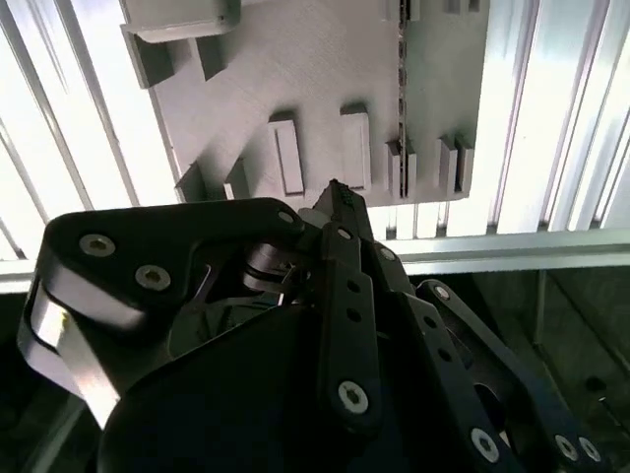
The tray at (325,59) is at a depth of 9.4 inches.
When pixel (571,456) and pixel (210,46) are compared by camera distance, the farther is pixel (210,46).
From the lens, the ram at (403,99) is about 9.4 inches away.
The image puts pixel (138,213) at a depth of 3.4 inches.
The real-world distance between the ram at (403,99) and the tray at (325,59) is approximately 2.1 inches.
